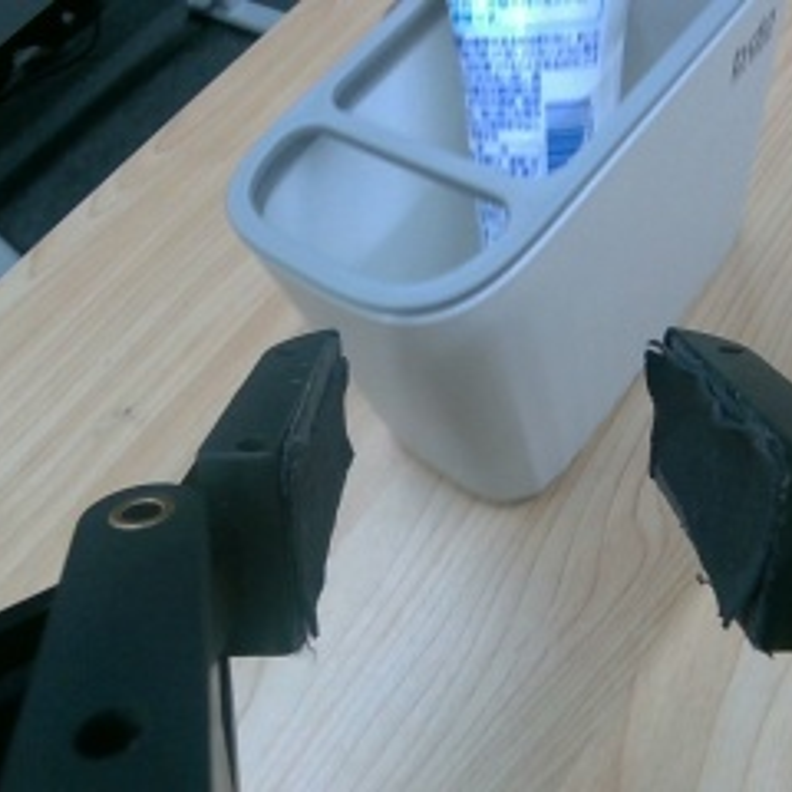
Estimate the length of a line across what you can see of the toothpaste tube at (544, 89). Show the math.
True size: about 3.7 cm
Opposite edges: (466, 89), (618, 89)
Size in the image = 618 - 466 = 152 px
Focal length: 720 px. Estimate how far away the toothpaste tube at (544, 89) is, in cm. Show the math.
Distance = focal length * true size / size in the image = 720 * 3.7 / 152 = 17.5 cm
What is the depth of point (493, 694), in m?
0.20
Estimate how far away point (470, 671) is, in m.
0.21
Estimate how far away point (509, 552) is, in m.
0.22
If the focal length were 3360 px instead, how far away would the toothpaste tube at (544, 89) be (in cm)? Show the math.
Distance = focal length * true size / size in the image = 3360 * 3.7 / 152 = 81.8 cm
